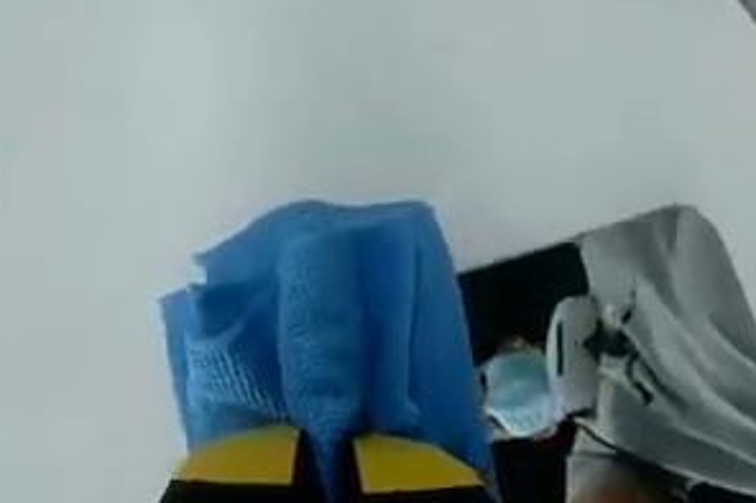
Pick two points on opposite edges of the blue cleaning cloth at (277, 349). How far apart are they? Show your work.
Actual size: about 7.3 cm
Edges: (168, 353), (469, 343)
Apparent size = sqrt((469 - 168)^2 + (353 - 343)^2) = 301 px
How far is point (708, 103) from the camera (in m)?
0.175
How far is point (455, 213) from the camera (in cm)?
16.1
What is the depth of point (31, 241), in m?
0.164
